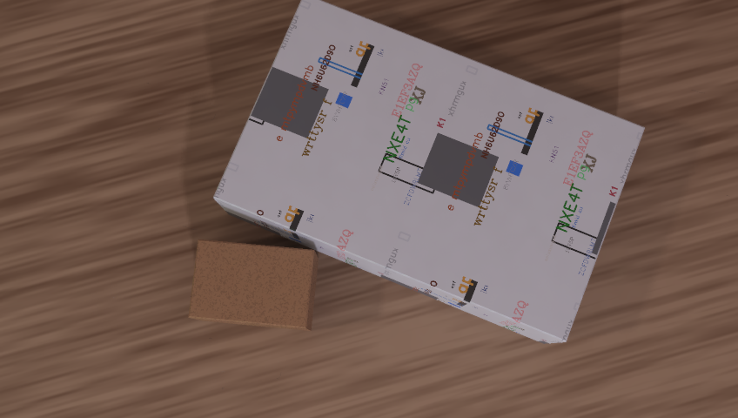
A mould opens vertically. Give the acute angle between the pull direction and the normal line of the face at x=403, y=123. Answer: about 0 degrees
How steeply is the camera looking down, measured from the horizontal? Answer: about 81 degrees
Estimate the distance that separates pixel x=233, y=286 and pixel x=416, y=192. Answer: about 0.11 m
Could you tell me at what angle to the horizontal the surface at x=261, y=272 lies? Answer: about 0 degrees
